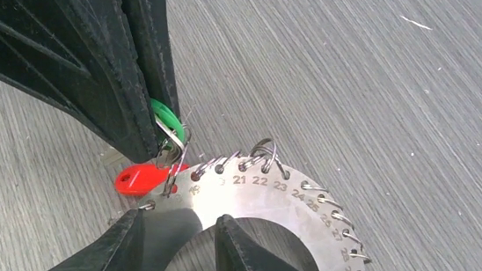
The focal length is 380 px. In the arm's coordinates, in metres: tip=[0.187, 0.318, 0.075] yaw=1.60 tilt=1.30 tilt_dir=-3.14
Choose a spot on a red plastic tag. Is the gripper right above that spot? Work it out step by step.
Red plastic tag: at (142, 176)
Going straight down, the gripper lands at: (174, 231)
Error right in the image ≈ -0.015 m
Error up in the image ≈ 0.035 m
Image right, in the arm's axes = (cos(yaw), sin(yaw)) = (cos(1.60), sin(1.60)) = (-0.029, 1.000)
Image up, in the arm's axes = (-sin(yaw), cos(yaw)) = (-1.000, -0.029)
Move = error right × image right + error up × image up = -0.015 × (-0.029, 1.000) + 0.035 × (-1.000, -0.029) = (-0.035, -0.016) m
Target = tip + move = (0.187, 0.318) + (-0.035, -0.016) = (0.152, 0.302) m
Length of the move = √((-0.035)² + (-0.016)²) = 0.038 m
Lined up (within 0.02 m)? 0.038 ≥ 0.02, so no
